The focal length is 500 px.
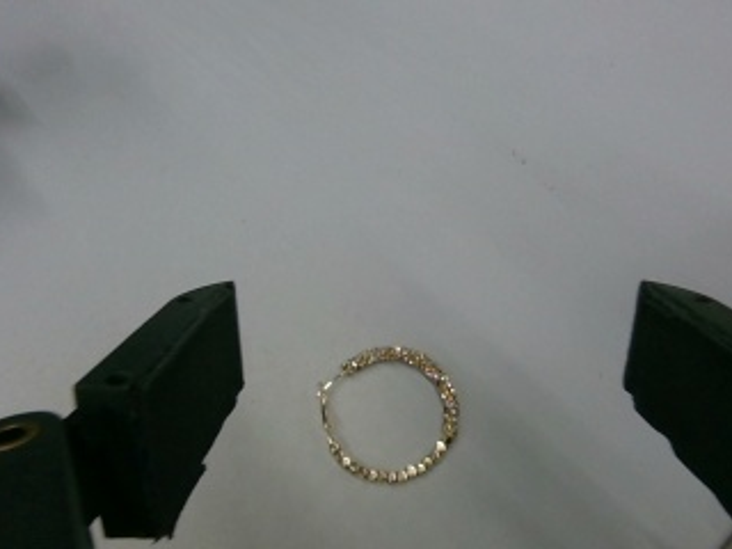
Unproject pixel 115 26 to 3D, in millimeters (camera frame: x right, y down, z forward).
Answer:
(-155, -154, 312)

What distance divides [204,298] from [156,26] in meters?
0.285

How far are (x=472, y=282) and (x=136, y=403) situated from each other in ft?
0.455

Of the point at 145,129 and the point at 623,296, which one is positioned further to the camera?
the point at 145,129

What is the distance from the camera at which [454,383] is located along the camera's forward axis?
163 mm

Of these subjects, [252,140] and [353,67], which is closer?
[252,140]

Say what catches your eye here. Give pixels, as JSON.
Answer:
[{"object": "small gold beaded hoop", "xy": [396, 412]}]

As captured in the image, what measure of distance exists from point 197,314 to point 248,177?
15.5cm

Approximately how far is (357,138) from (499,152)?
0.065 m

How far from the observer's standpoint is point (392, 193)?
212mm

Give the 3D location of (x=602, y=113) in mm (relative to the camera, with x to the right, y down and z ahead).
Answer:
(109, -74, 223)

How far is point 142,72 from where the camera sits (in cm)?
28.1

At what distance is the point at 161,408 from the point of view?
0.224 feet

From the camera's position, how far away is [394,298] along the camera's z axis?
0.184 m

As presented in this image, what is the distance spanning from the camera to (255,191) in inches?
8.72

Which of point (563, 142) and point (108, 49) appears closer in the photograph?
point (563, 142)

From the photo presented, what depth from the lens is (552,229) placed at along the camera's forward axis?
192 mm

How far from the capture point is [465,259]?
0.189 meters
